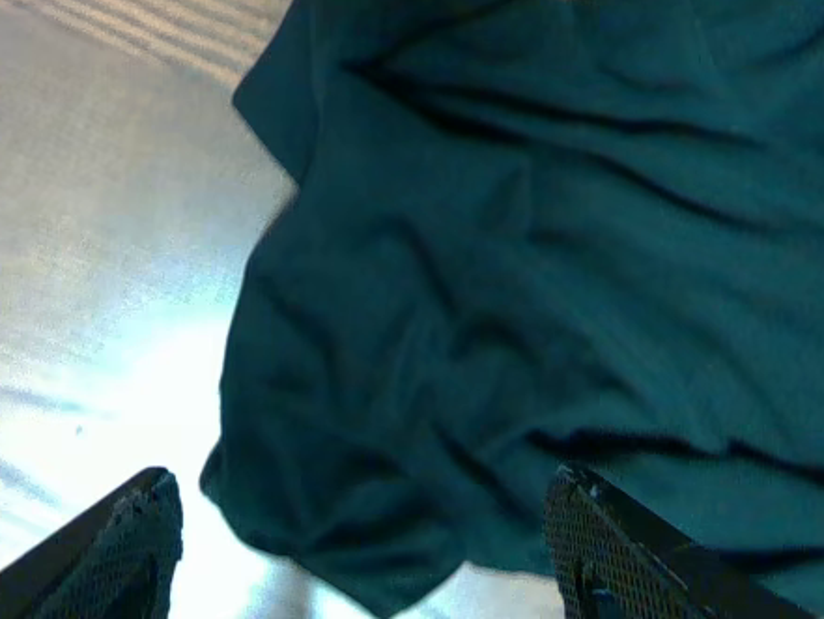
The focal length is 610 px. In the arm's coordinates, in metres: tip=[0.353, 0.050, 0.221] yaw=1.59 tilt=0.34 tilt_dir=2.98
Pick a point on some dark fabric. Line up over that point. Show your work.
Dark fabric: pixel (604, 262)
Going straight down, the gripper lands at: (332, 292)
Offset right in the picture ≈ 0.149 m
Offset up in the picture ≈ 0.018 m
Picture right, in the arm's axes = (cos(yaw), sin(yaw)) = (cos(1.59), sin(1.59)) = (-0.019, 1.000)
Picture up, in the arm's axes = (-sin(yaw), cos(yaw)) = (-1.000, -0.019)
Move = offset right × picture right + offset up × picture up = 0.149 × (-0.019, 1.000) + 0.018 × (-1.000, -0.019) = (-0.021, 0.149) m
Target = tip + move = (0.353, 0.050) + (-0.021, 0.149) = (0.332, 0.199) m
Distance to move = √((-0.021)² + 0.149²) = 0.150 m
Lined up before the move (within 0.02 m)? 0.150 ≥ 0.02, so no
